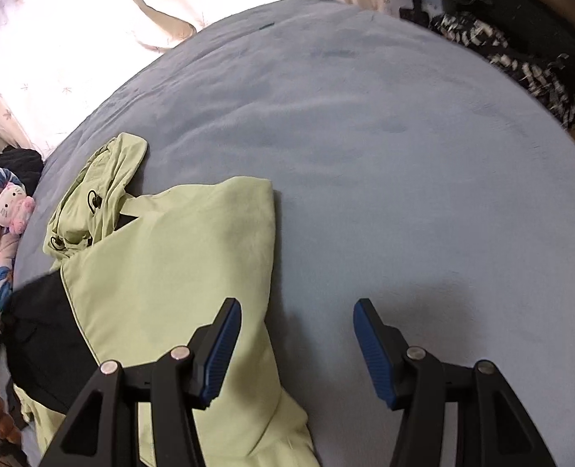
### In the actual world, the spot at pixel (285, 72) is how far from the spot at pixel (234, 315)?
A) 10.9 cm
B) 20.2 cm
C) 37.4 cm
C

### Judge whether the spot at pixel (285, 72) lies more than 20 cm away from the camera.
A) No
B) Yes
B

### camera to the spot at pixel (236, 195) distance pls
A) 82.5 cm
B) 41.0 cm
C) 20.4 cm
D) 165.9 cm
C

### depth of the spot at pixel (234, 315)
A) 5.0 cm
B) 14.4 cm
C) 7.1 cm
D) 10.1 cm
D

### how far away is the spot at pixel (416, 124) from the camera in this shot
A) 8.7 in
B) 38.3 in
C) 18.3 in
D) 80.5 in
A

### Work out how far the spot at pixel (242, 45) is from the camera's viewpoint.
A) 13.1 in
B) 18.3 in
B

